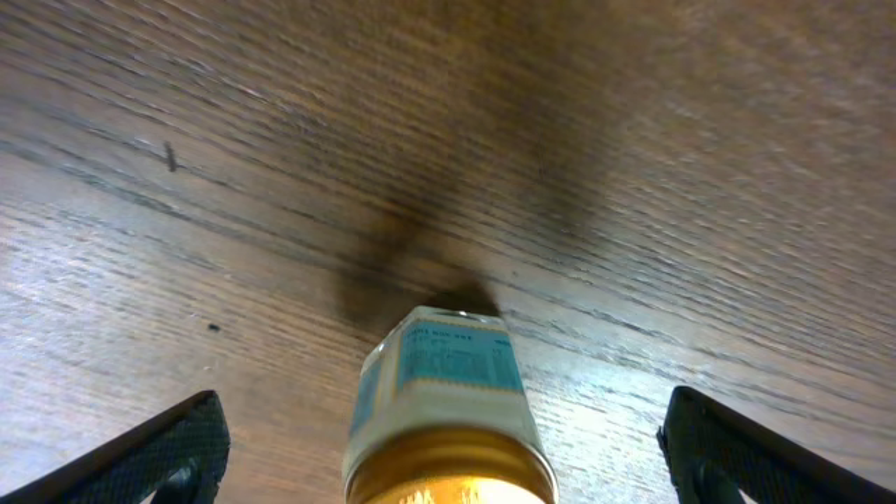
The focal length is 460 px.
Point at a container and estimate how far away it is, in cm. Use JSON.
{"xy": [443, 434], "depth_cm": 7.6}
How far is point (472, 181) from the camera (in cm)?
10.7
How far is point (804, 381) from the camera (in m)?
0.13
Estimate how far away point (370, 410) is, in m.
0.09
